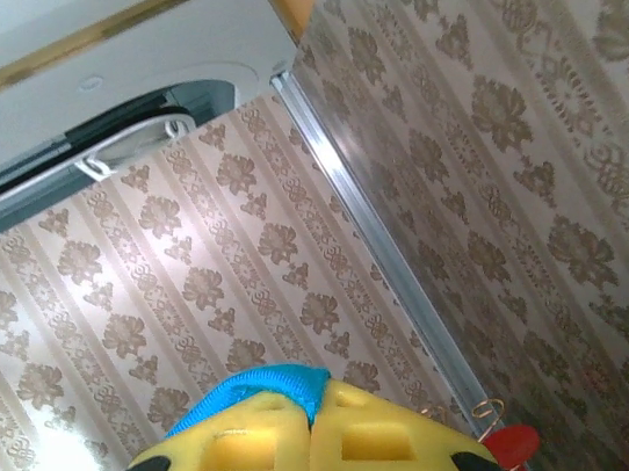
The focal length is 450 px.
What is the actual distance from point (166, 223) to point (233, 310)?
6.98 inches

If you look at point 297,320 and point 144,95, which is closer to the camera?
point 297,320

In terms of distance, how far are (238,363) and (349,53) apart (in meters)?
0.49

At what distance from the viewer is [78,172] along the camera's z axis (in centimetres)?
275.6

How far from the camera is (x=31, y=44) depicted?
2084 millimetres

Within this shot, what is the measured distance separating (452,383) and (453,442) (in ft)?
2.53

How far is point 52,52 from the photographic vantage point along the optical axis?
2.10m

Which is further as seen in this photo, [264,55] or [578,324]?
[264,55]

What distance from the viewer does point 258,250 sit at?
74.7 cm

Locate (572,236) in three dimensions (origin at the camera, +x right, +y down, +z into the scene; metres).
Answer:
(0.217, 0.000, 0.382)

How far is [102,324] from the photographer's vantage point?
2.281ft

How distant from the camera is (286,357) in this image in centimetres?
74.3

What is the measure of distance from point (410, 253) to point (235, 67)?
6.653 ft

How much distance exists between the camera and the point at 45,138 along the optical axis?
240.9cm

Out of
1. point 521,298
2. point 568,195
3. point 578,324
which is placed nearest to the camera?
point 568,195

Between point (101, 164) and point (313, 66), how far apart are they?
244.5cm

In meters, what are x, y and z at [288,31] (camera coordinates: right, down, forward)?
(-0.136, -1.050, 2.317)

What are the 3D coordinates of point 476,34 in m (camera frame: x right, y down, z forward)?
(0.127, -0.158, 0.354)

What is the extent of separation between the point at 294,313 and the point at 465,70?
1.582 feet

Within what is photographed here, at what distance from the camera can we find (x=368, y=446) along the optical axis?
0.239 ft

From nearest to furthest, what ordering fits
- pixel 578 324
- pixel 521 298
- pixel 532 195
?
pixel 532 195
pixel 578 324
pixel 521 298

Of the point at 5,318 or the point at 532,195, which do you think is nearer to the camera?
the point at 532,195

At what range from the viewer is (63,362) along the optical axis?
2.234 ft
